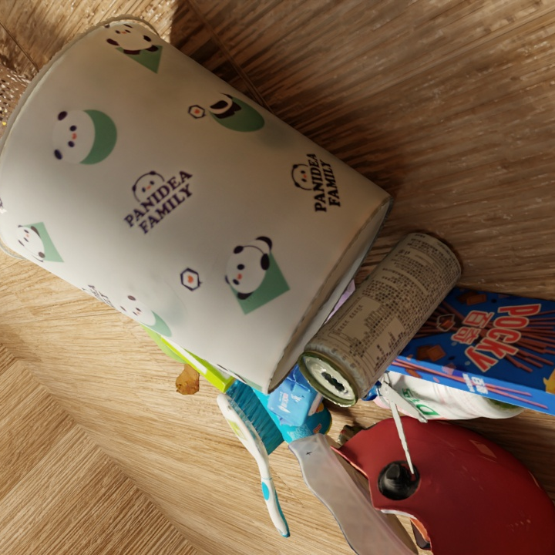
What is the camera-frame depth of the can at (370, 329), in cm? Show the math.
Edge pixels: (445, 242), (319, 393)
True size across the line of sight ≈ 15.3 cm
Apparent size = sqrt((445 - 319)^2 + (393 - 242)^2) = 197 px
Focal length ≈ 710 px
Distance = focal length * true size / apparent size = 710 * 15.3 / 197 = 55.1 cm
